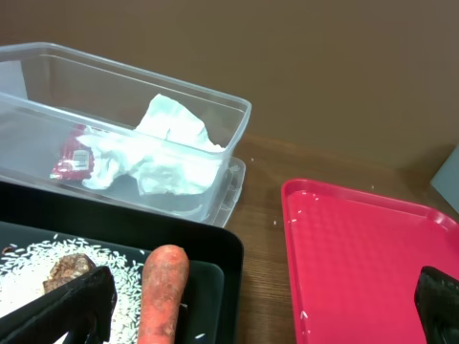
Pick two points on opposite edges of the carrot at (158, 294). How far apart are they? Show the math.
Real size: about 3.0 cm
Endpoints: (142, 293), (181, 296)
Apparent size = sqrt((181 - 142)^2 + (296 - 293)^2) = 39 px
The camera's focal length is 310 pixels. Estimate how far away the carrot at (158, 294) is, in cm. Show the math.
Distance from the camera = focal length * real size / apparent size = 310 * 3.0 / 39 = 23.8 cm
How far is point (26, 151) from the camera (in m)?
0.322
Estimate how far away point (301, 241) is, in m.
0.378
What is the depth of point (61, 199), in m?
0.282
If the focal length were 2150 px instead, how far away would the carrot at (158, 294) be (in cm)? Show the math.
Distance from the camera = focal length * real size / apparent size = 2150 * 3.0 / 39 = 165.4 cm
